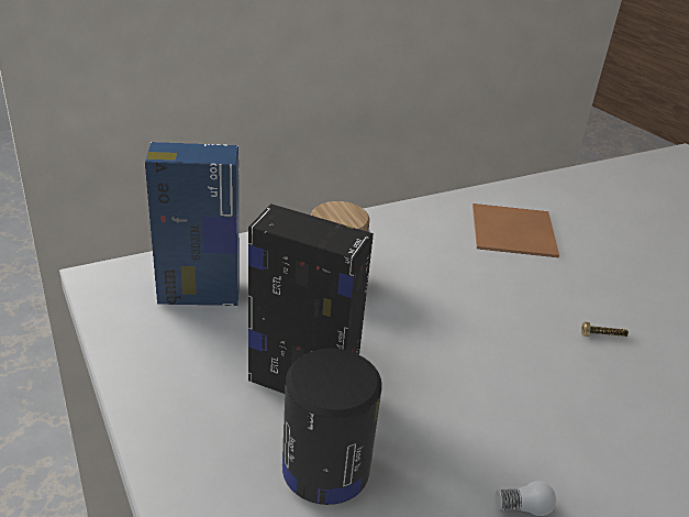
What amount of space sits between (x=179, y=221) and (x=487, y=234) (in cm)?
39.7

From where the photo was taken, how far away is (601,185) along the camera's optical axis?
43.10 inches

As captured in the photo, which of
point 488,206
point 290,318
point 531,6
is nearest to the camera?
point 290,318

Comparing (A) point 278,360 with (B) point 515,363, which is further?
(B) point 515,363

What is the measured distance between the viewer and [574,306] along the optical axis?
864 mm

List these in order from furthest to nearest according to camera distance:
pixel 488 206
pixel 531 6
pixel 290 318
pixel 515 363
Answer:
pixel 531 6
pixel 488 206
pixel 515 363
pixel 290 318

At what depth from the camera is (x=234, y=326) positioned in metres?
0.795

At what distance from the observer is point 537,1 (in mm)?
1223

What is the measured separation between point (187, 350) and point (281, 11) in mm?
510

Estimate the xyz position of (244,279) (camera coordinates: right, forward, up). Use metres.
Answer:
(-0.111, 0.858, -0.024)

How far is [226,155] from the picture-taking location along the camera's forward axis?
734 mm

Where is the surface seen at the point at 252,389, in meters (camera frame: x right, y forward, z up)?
(-0.087, 0.724, -0.123)

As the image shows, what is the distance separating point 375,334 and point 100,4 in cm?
52.0

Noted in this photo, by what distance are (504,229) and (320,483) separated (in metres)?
0.479

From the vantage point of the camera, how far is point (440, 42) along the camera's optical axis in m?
1.183

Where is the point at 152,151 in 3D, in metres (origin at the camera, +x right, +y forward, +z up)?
(-0.182, 0.730, 0.101)

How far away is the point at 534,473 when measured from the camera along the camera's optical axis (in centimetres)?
66.9

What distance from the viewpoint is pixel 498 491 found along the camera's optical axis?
24.66 inches

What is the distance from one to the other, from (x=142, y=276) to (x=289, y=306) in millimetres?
260

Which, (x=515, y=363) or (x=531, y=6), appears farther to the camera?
(x=531, y=6)

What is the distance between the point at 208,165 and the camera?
0.720 metres

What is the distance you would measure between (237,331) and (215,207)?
13.2 centimetres
